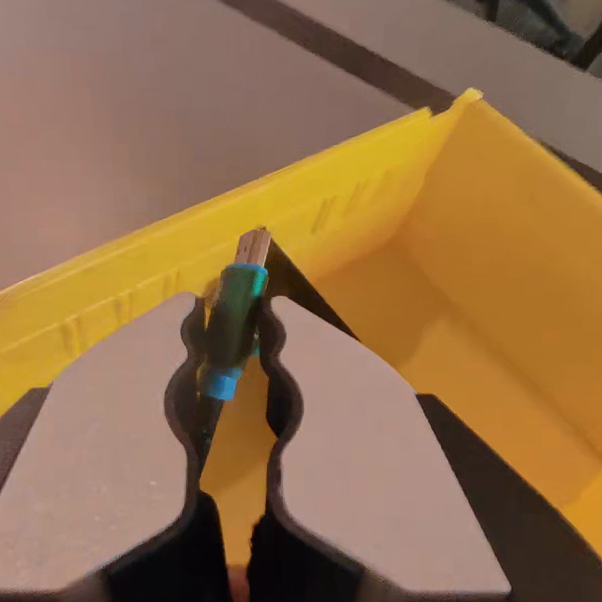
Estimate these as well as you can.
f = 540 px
What distance separates the surface at (196,102) from the camera? Roughly is fine. Reply in plain English.
40 cm from the camera.
What distance separates the surface at (578,88) from the camera? Roughly is fine. Reply in plain English.
56 cm from the camera.
What distance separates the surface at (46,560) from the camera? Roughly is fine. Reply in plain English.
6 cm from the camera.
What distance separates the surface at (332,285) from the camera? Roughly is fine. Reply in plain English.
34 cm from the camera.
What distance separates the surface at (572,308) from the camera? Roughly is fine. Reply in plain English.
31 cm from the camera.
The surface at (46,560) to the surface at (572,308), how far? Roughly is fine. Reply in plain English.
Close to 31 cm.
Q: distance between the surface at (196,102) and the surface at (332,285)? Roughly is fine. Reply in plain English.
Roughly 18 cm.
